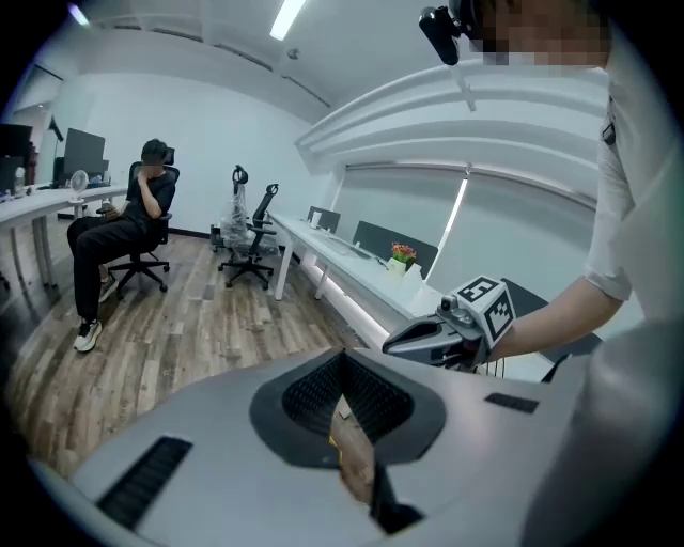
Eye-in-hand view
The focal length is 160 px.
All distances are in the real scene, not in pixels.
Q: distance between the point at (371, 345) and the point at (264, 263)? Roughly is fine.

6 ft

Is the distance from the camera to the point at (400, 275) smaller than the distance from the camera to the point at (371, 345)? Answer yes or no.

yes

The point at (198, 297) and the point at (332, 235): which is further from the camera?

the point at (332, 235)

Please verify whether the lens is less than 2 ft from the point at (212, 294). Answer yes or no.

no

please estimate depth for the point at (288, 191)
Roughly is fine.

9 ft

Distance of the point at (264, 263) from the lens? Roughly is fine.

7 ft

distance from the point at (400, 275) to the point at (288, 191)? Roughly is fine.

8 ft

